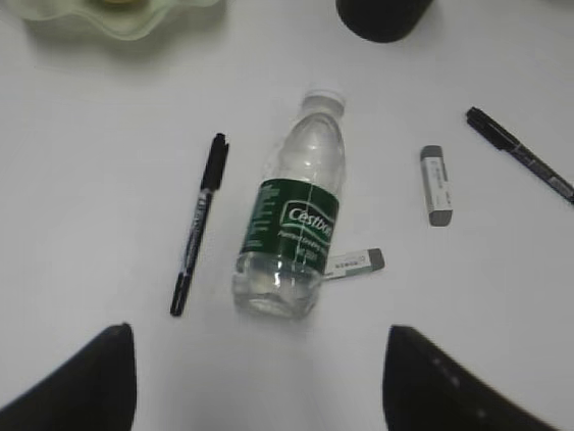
[request] Check the length of the bottle located at (x=282, y=257).
[reply] about 6.4 in
[request] What's the depth of the pen located at (x=212, y=176) in this frame?
[reply] about 14.7 in
[request] How far should the jaws open to grab the bottle located at (x=282, y=257)?
[reply] about 2.1 in
[request] Distance from the bottle located at (x=282, y=257) to the pen located at (x=212, y=176)?
[reply] about 3.8 in
